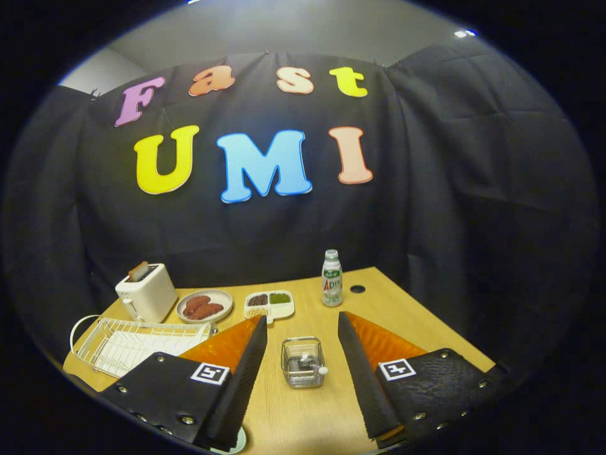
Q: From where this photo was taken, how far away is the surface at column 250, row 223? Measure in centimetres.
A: About 76.6 centimetres
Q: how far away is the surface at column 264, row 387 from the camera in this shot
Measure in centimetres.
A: About 28.9 centimetres
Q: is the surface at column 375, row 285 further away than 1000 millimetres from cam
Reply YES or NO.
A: NO
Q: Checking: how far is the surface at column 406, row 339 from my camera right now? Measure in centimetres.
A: About 39.0 centimetres
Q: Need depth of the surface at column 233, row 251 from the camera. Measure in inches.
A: About 30.0 inches
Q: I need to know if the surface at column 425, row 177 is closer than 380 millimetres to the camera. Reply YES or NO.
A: NO
